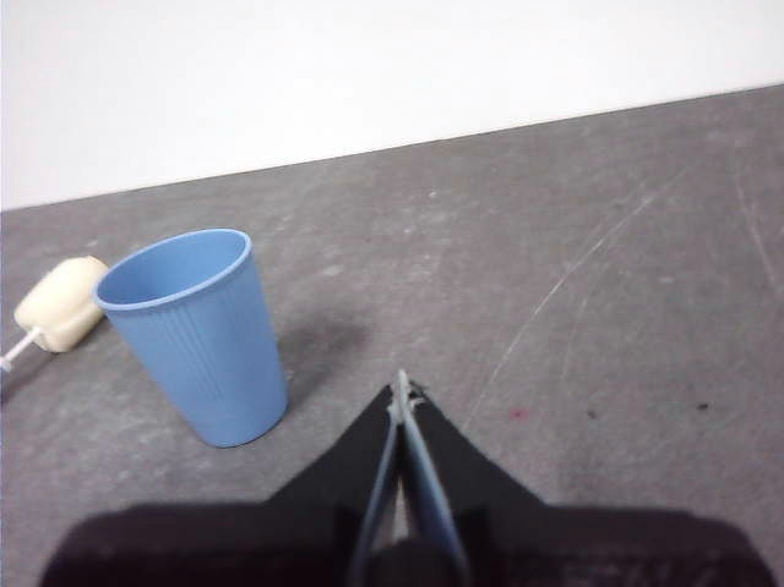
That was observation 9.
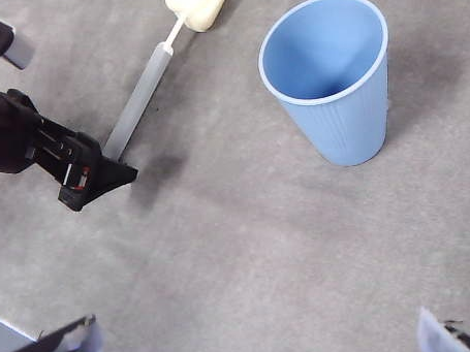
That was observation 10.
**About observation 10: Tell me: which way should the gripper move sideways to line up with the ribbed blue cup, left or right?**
right

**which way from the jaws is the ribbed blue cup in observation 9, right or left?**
left

